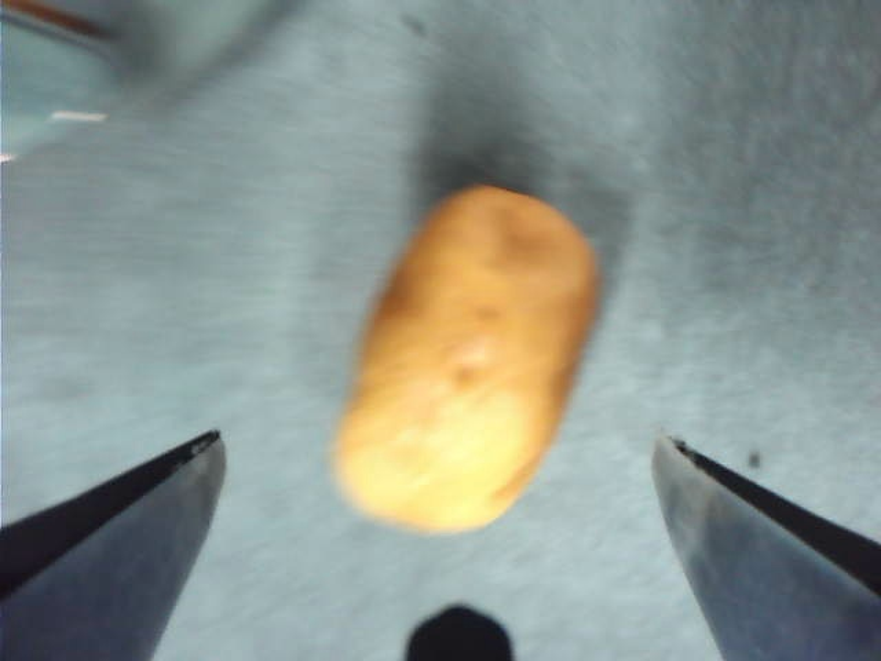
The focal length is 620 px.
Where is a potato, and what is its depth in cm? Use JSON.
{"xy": [471, 361], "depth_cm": 14.8}
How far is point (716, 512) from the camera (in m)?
0.109
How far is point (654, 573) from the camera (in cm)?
19.8
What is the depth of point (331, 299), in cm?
20.6
